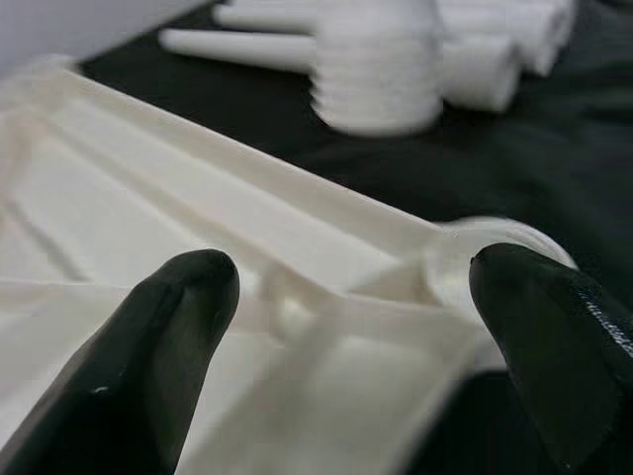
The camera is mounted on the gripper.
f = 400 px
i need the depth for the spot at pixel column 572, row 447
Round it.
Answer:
7 cm or so.
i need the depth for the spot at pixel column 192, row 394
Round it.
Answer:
8 cm or so.
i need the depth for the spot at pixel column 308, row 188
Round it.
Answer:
21 cm or so.
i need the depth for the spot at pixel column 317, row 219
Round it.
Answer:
20 cm or so.
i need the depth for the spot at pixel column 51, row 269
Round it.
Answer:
22 cm or so.
